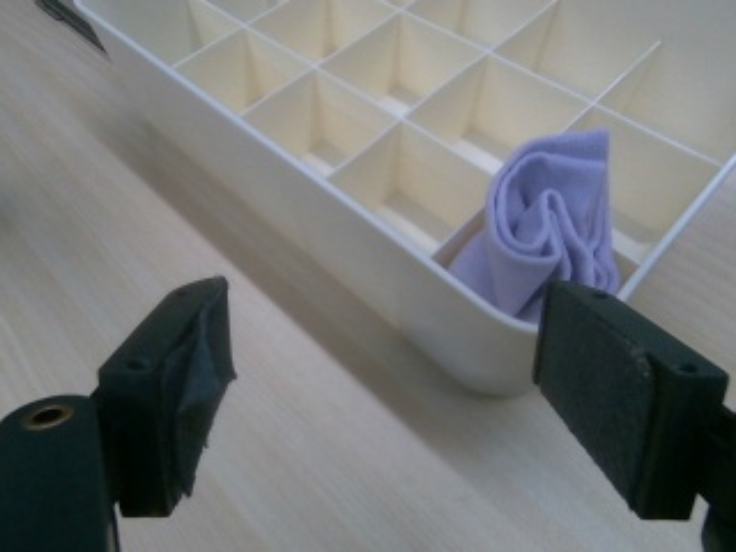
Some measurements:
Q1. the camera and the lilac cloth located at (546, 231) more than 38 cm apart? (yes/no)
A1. No.

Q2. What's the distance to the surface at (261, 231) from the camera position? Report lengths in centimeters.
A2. The surface at (261, 231) sits about 25.2 cm away.

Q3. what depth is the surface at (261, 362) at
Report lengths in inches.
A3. The surface at (261, 362) sits about 8.5 in away.

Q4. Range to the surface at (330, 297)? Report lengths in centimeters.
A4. Somewhere near 23.2 cm.

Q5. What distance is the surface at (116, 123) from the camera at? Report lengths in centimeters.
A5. Somewhere near 29.7 cm.

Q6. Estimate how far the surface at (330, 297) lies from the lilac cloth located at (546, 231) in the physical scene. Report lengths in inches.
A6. Just about 4.2 in.

